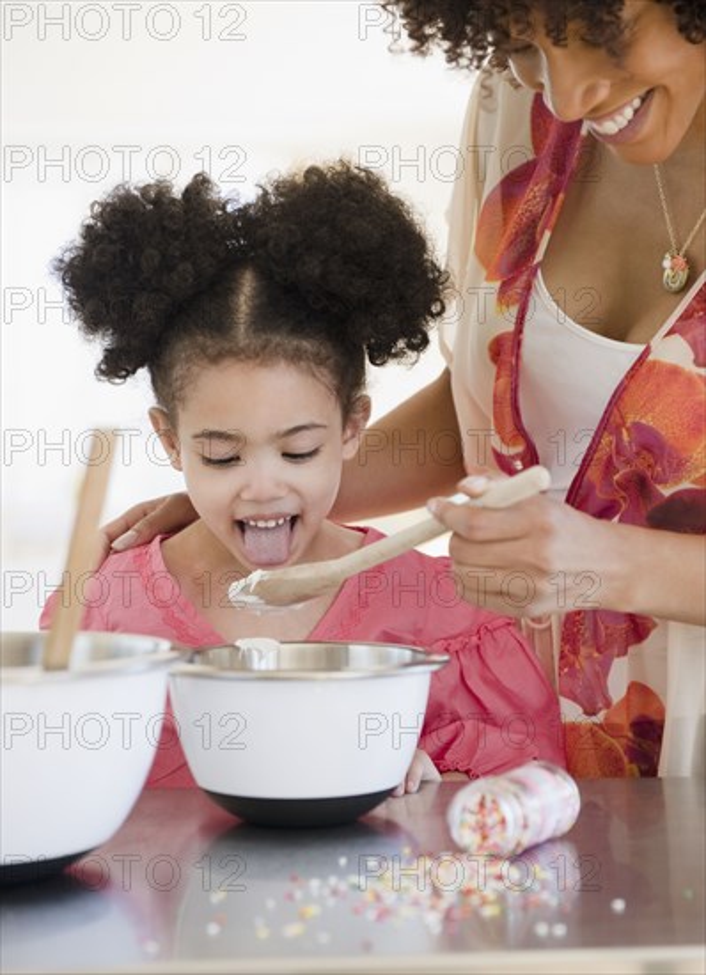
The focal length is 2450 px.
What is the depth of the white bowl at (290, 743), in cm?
160.5
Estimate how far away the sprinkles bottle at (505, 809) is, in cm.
159.6
